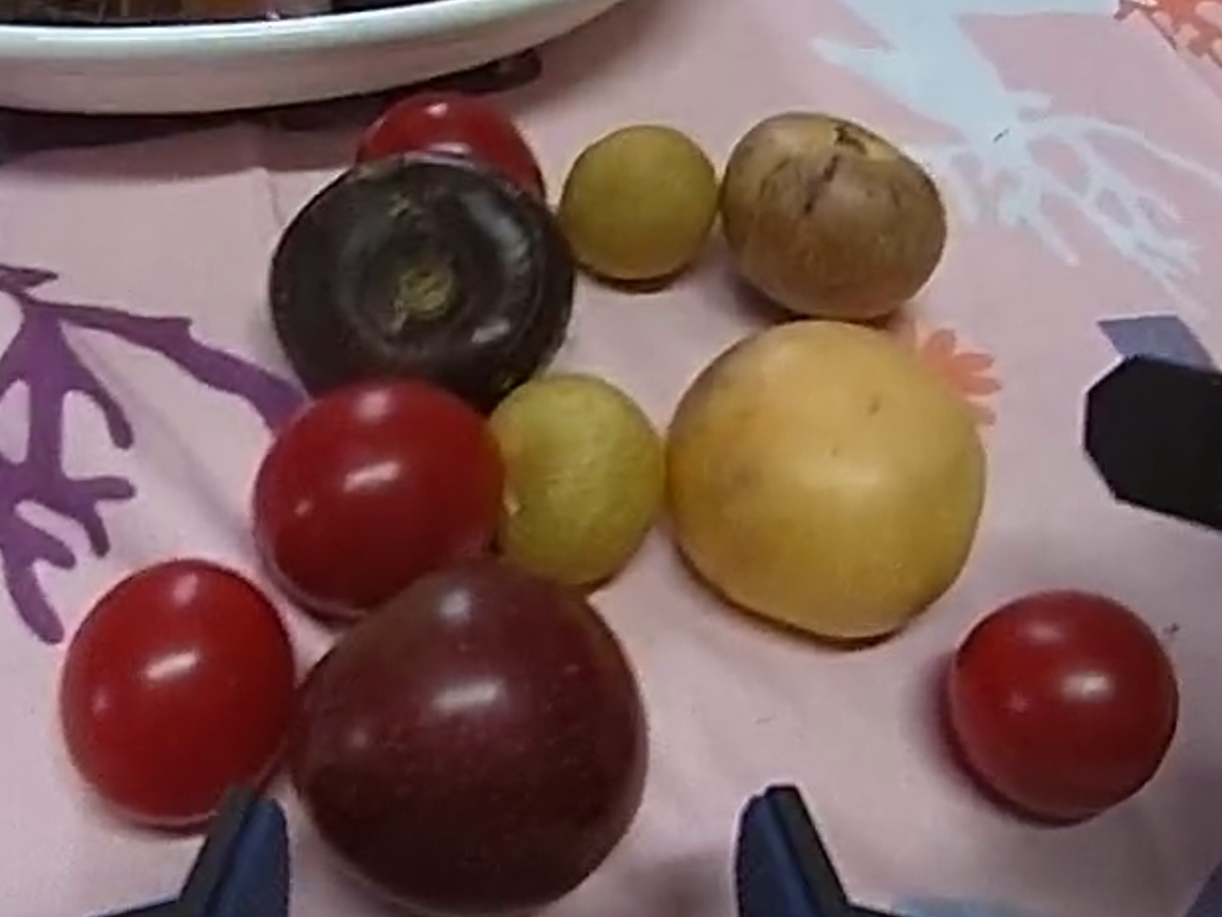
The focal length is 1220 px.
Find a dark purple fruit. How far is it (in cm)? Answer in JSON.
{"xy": [423, 276], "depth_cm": 16.7}
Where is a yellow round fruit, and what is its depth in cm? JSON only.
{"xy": [826, 475], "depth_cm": 15.3}
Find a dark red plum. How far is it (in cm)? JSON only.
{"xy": [467, 739], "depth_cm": 11.9}
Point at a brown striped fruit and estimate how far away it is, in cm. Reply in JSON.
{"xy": [832, 217], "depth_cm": 18.8}
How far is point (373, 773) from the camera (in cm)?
12.0
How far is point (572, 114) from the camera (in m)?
0.237
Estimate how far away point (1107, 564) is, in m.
0.186
